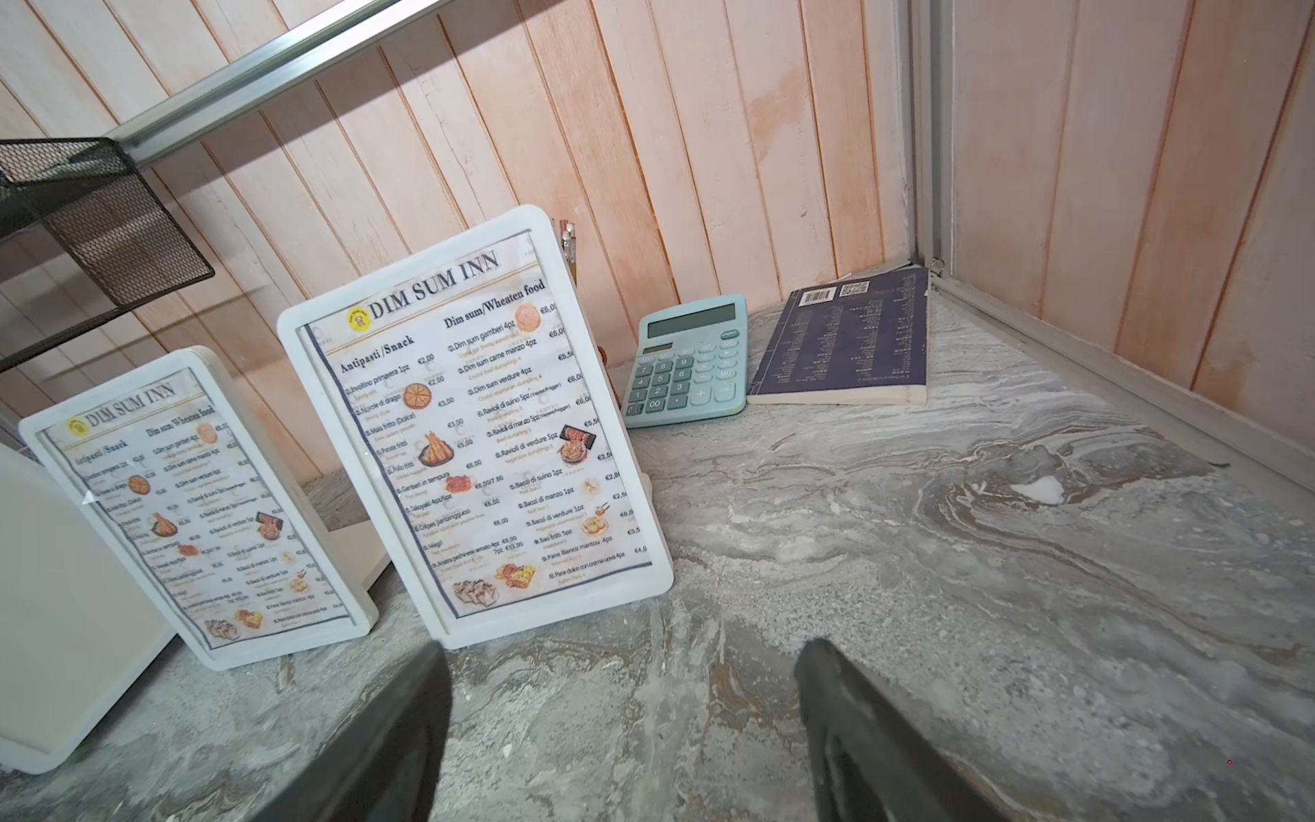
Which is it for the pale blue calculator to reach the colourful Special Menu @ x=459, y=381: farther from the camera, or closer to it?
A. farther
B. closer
B.
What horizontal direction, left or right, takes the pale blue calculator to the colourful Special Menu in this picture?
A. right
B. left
B.
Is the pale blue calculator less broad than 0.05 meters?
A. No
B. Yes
A.
